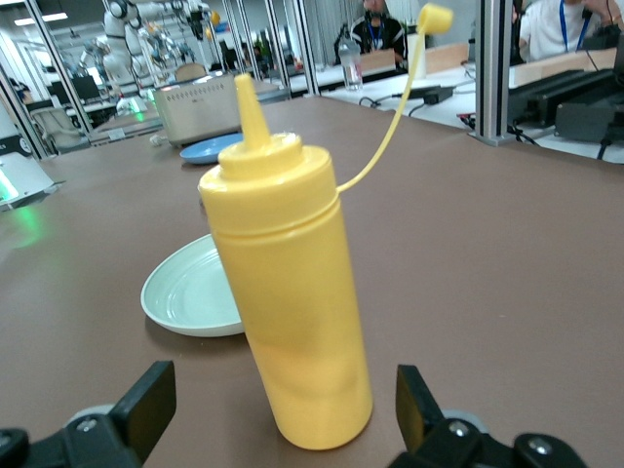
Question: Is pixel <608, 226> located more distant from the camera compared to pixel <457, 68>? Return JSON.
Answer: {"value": false}

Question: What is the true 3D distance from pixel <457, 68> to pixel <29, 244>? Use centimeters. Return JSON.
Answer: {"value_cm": 165.8}

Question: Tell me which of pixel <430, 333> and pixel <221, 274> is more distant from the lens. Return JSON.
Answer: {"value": "pixel <221, 274>"}

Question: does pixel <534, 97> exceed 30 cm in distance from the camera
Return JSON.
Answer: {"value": true}

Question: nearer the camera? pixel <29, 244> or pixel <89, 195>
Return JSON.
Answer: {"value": "pixel <29, 244>"}

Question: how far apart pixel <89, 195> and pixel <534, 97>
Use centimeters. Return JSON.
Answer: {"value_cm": 94.6}

